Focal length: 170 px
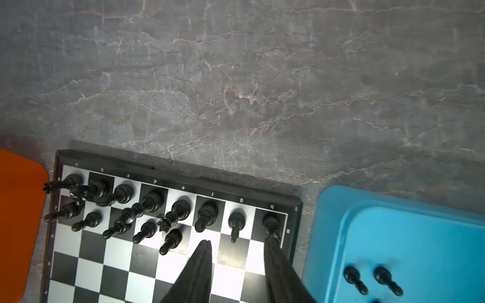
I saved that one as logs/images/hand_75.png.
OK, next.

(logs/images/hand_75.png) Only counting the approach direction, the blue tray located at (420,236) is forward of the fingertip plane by 54 millimeters.
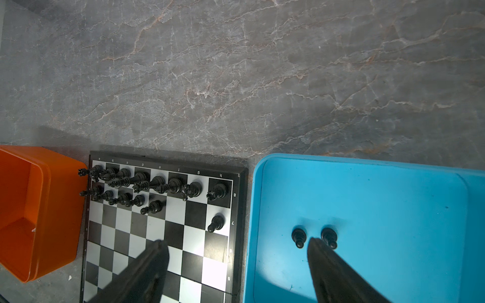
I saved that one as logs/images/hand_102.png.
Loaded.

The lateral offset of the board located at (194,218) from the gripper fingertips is 53 millimeters left.
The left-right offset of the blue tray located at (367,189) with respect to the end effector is 135 millimeters right.
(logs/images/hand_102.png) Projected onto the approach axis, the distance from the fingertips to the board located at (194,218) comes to 99 millimeters.
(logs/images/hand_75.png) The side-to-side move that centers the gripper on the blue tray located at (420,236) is 190 millimeters right.
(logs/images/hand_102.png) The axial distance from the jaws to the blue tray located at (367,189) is 74 millimeters.
